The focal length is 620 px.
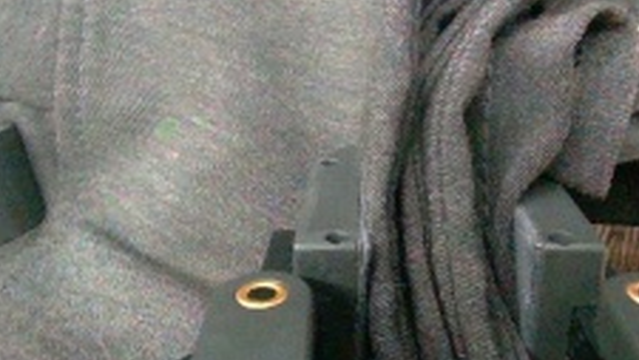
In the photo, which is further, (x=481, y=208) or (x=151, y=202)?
(x=151, y=202)

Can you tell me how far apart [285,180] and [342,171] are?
0.061ft

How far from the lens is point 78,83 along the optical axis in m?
0.121

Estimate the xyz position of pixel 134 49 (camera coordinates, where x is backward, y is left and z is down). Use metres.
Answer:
(-0.123, 0.036, -0.026)

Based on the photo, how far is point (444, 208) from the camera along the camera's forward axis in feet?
0.267

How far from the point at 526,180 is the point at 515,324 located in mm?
20

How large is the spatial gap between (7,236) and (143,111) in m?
0.033

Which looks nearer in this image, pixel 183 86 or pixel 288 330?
pixel 288 330

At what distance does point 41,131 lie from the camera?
122 mm

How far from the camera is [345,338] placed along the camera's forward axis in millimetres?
77

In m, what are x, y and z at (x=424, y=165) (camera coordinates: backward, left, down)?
(-0.085, -0.015, -0.002)

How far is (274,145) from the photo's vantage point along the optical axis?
0.112m

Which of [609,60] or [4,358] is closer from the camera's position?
[609,60]

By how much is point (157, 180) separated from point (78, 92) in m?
0.023

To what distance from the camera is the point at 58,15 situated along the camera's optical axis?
4.98 inches

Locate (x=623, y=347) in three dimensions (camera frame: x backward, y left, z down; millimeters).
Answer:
(-62, -32, 17)

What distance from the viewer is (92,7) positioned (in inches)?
4.90

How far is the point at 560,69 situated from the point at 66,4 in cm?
9.7

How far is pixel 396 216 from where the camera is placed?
86 mm

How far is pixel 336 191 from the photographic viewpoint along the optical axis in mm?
89

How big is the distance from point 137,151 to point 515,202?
7.5cm
